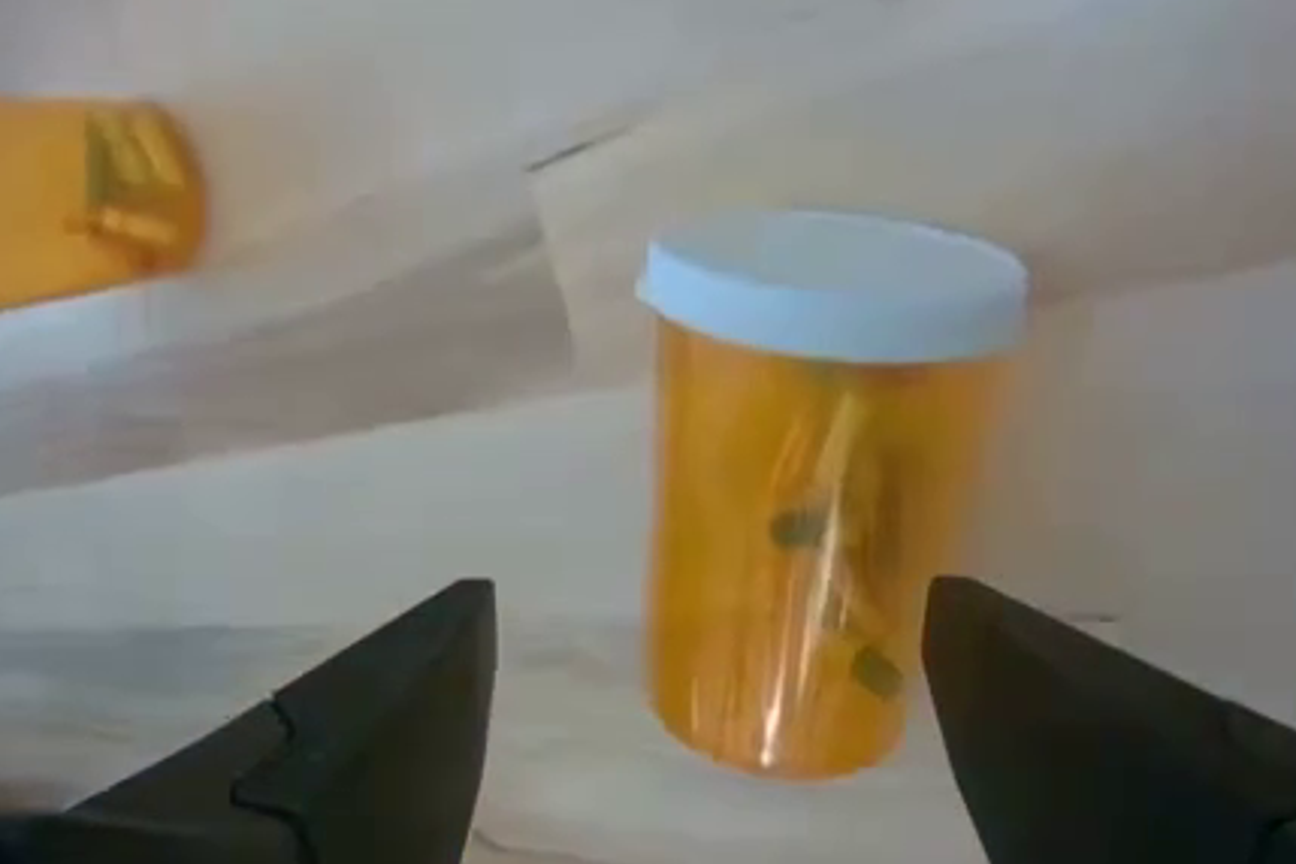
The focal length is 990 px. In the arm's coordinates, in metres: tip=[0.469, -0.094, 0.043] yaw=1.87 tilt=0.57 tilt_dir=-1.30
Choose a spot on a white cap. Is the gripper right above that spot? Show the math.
White cap: at (808, 285)
Where the gripper would land: (751, 586)
Error right in the picture ~ 0.002 m
Error up in the picture ~ 0.035 m
Picture right, in the arm's axes = (cos(yaw), sin(yaw)) = (cos(1.87), sin(1.87)) = (-0.295, 0.956)
Picture up, in the arm's axes = (-sin(yaw), cos(yaw)) = (-0.956, -0.295)
Move = error right * picture right + error up * picture up = 0.002 * (-0.295, 0.956) + 0.035 * (-0.956, -0.295) = (-0.034, -0.008) m
Target = tip + move = (0.469, -0.094) + (-0.034, -0.008) = (0.435, -0.102) m
Distance to move = sqrt((-0.034)**2 + (-0.008)**2) = 0.035 m
Lined up (within 0.02 m)? 0.035 >= 0.02, so no
